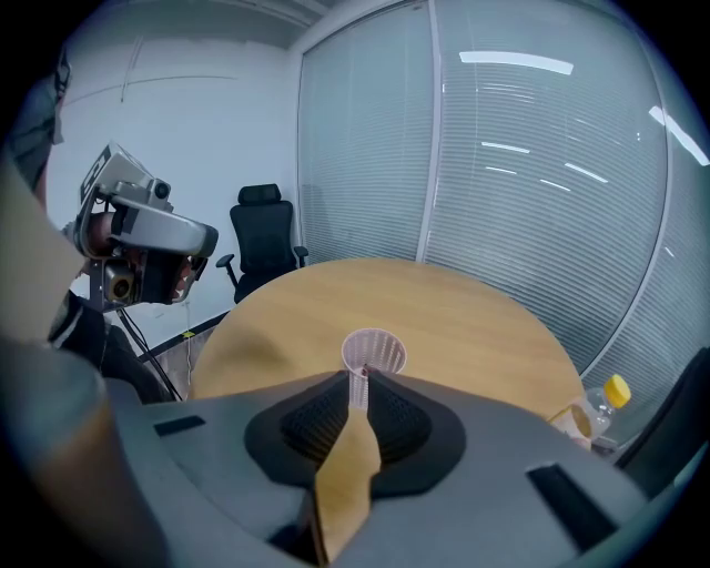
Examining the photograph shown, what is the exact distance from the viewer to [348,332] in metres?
0.375

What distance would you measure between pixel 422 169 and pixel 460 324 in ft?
2.372

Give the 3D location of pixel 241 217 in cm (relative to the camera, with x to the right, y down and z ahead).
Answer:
(-91.5, -53.3, 113.1)

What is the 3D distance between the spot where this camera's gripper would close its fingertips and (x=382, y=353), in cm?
16.3

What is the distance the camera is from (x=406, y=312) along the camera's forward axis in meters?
0.450

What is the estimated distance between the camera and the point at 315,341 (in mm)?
346

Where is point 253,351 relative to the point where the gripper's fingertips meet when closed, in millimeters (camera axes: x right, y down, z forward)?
(-206, 84, 197)

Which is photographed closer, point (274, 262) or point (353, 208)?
point (353, 208)

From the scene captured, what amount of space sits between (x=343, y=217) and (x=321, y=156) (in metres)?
0.491

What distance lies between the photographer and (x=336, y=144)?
35.68 inches

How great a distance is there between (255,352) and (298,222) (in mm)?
1327

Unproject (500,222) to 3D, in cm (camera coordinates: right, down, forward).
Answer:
(61.1, -26.6, 56.0)

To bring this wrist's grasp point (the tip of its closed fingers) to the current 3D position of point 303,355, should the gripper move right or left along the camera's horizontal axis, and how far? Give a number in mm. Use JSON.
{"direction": "left", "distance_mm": 98}

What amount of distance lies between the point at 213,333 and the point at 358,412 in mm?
375

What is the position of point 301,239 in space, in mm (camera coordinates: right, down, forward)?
(-508, -422, 1470)

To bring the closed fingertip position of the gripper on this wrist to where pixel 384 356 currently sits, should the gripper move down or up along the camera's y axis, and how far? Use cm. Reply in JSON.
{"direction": "down", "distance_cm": 6.0}

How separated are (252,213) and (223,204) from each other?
25.3 cm

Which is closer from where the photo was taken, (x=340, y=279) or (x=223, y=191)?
(x=340, y=279)

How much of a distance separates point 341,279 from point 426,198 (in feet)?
1.866

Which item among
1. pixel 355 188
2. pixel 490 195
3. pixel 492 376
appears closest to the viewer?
pixel 492 376

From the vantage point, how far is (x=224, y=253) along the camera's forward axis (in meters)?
1.188

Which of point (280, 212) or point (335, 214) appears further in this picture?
point (280, 212)

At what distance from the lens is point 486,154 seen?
0.487 meters

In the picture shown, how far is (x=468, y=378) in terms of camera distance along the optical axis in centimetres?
26.4

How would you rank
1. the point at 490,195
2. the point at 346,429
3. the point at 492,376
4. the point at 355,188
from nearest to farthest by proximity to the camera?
the point at 346,429, the point at 492,376, the point at 490,195, the point at 355,188

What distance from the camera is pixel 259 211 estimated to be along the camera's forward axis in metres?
1.180

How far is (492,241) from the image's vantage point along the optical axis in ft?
2.007
